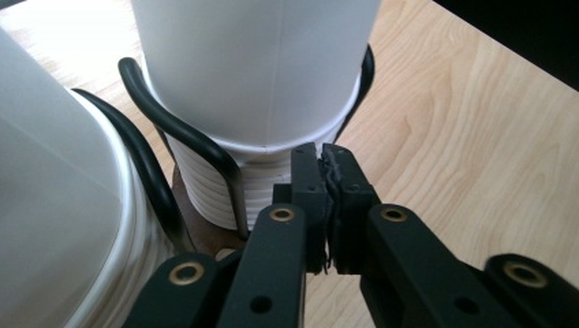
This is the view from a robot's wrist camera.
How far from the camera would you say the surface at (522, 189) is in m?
0.268
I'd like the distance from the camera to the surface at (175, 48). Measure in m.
0.079
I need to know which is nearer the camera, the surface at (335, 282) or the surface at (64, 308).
surface at (64, 308)
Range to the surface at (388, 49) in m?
0.330
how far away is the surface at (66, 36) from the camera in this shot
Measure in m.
0.272
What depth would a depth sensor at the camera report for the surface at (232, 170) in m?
0.107
